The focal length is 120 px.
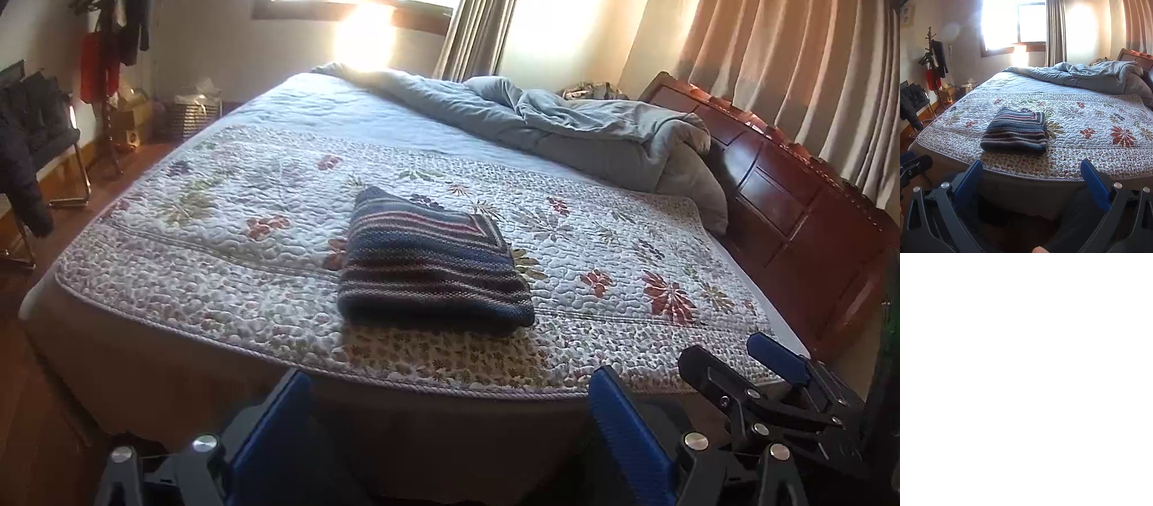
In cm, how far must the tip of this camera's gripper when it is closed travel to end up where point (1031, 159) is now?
31.4

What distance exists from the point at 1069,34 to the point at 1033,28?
2.342 feet

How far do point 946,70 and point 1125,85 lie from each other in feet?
8.80

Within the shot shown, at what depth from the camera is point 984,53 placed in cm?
212.6

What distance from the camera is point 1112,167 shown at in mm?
342

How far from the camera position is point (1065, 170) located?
379mm

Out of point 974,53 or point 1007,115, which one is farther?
point 974,53

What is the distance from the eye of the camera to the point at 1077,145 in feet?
1.52

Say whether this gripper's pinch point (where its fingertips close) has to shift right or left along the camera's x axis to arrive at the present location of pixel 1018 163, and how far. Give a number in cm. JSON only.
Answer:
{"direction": "left", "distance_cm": 3.8}

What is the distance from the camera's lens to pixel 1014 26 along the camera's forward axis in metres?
1.81

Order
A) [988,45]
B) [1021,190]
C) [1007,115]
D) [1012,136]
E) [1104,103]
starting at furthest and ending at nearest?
[988,45] → [1104,103] → [1007,115] → [1012,136] → [1021,190]

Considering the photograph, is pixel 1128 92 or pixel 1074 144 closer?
pixel 1074 144

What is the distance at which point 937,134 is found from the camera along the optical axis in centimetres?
56.0

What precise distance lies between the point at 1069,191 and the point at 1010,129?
1.078 ft

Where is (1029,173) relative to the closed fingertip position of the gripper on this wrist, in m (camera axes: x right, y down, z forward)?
(0.002, 0.123, 0.259)

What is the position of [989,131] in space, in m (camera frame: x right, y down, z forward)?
(-0.157, 0.022, 0.491)

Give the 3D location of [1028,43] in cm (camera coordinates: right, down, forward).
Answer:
(2.1, -162.9, 194.7)

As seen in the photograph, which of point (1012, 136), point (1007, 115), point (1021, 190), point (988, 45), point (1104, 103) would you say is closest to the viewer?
point (1021, 190)

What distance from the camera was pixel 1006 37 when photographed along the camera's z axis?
1.95 metres

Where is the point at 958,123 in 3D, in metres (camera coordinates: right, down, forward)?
(-0.415, -0.020, 0.639)

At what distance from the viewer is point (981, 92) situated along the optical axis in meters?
1.13

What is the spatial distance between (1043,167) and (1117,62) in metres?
1.44

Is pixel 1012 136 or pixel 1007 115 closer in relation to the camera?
pixel 1012 136

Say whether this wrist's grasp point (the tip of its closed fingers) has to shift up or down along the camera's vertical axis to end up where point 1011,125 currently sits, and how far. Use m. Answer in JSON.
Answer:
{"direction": "up", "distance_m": 0.043}

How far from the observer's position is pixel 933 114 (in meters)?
1.67

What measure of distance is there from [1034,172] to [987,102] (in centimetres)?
69.1

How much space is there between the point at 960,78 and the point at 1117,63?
3133 millimetres
